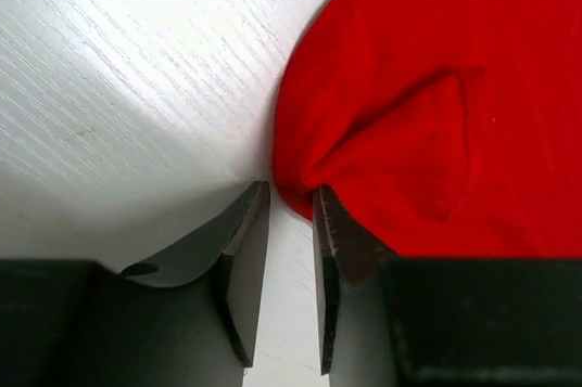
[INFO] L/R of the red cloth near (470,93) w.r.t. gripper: right
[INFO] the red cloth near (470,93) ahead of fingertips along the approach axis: 0.066 m
